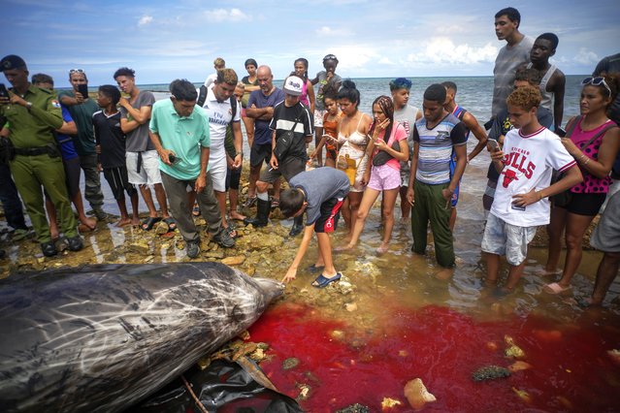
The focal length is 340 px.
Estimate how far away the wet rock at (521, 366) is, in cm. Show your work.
Edges: (508, 368), (529, 364)
Actual size ≈ 18.1 cm
Apparent size = √((529 - 508)² + (368 - 364)²) = 21 px
Distance from the camera = focal length × actual size / apparent size = 340 × 18.1 / 21 = 293.0 cm
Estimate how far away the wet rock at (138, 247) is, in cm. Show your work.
Edges: (127, 247), (150, 248)
Actual size ≈ 32.5 cm
Apparent size = √((150 - 127)² + (248 - 247)²) = 23 px
Distance from the camera = focal length × actual size / apparent size = 340 × 32.5 / 23 = 480.4 cm
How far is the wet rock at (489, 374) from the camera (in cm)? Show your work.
Edges: (472, 376), (510, 371)
Actual size ≈ 31.9 cm
Apparent size = √((510 - 472)² + (376 - 371)²) = 38 px
Distance from the camera = focal length × actual size / apparent size = 340 × 31.9 / 38 = 285.4 cm
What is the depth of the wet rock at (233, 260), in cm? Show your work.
Edges: (221, 262), (245, 259)
Actual size ≈ 32.6 cm
Apparent size = √((245 - 221)² + (262 - 259)²) = 24 px
Distance from the camera = focal length × actual size / apparent size = 340 × 32.6 / 24 = 461.8 cm
